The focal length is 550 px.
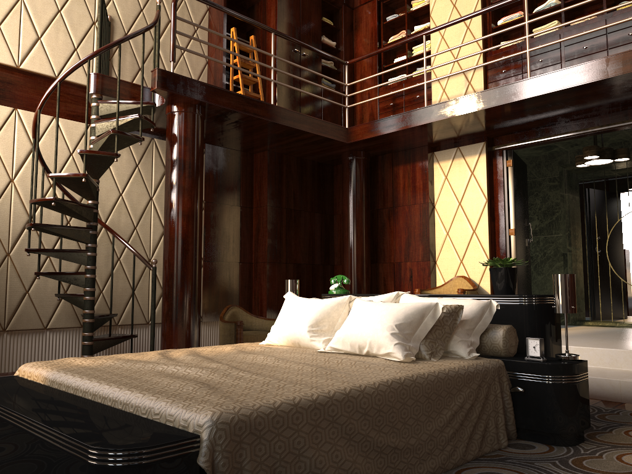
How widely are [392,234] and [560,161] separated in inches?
88.9

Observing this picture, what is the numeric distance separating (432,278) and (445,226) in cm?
55

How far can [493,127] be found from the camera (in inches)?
202

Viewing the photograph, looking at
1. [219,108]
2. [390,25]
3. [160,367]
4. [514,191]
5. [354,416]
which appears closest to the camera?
[354,416]

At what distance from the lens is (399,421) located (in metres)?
1.89

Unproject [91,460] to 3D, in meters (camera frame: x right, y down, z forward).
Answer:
(-0.52, 0.52, 1.27)

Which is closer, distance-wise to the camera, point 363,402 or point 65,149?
point 363,402

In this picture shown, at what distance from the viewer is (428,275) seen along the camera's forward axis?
18.5 ft

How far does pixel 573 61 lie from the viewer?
491cm

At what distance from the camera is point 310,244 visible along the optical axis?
20.7ft

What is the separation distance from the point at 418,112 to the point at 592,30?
1.55m

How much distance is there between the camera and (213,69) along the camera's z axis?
18.7 ft

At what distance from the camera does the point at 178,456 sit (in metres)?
1.32

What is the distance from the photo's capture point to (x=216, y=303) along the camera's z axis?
5.62m

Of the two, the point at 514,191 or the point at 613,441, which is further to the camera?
the point at 514,191

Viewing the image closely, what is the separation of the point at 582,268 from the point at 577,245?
10.9 inches

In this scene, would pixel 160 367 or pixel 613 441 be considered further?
pixel 613 441

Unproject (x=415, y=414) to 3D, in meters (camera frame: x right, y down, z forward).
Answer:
(0.36, 0.64, 1.97)

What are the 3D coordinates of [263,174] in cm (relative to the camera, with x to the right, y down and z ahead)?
(-57, -68, 597)

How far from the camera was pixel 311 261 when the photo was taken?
20.7 ft

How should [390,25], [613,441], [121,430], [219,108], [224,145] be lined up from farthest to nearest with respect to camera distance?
[390,25], [224,145], [219,108], [613,441], [121,430]

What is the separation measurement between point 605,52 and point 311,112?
2.95 meters

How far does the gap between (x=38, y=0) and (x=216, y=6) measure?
1475 mm
